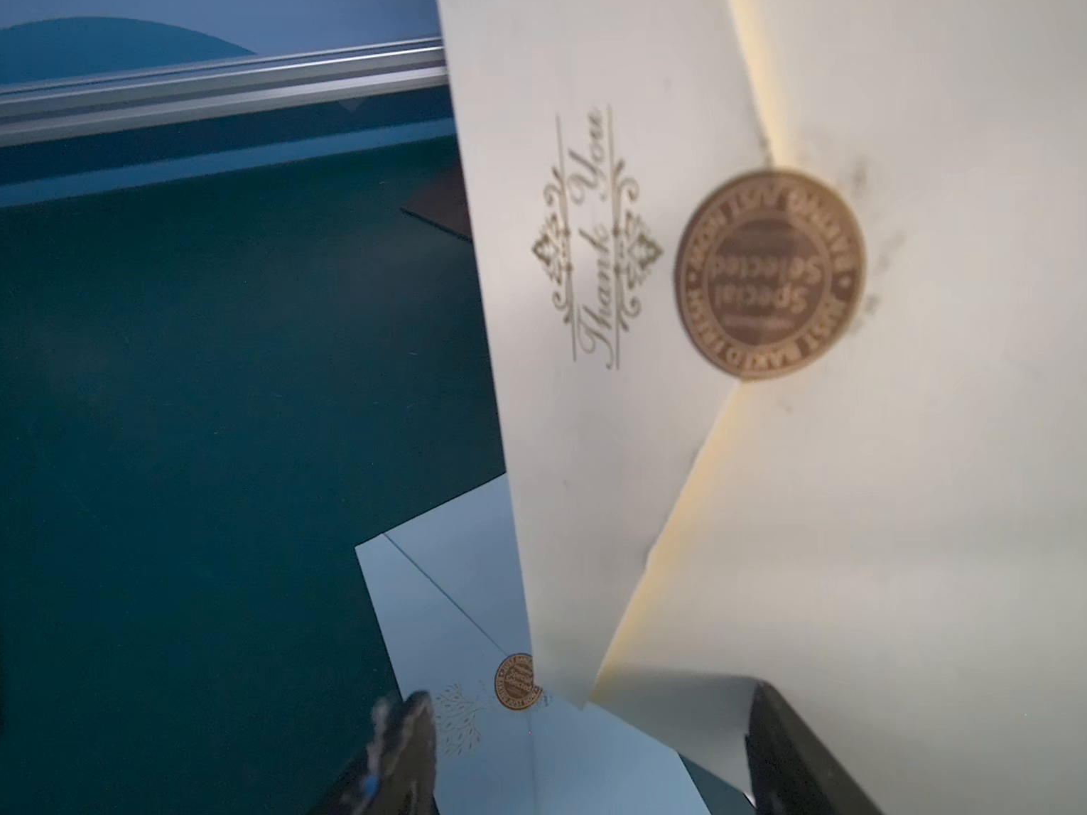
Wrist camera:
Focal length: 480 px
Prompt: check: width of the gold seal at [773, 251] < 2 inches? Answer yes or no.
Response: yes

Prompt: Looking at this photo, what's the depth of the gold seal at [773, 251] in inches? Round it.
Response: approx. 2 inches

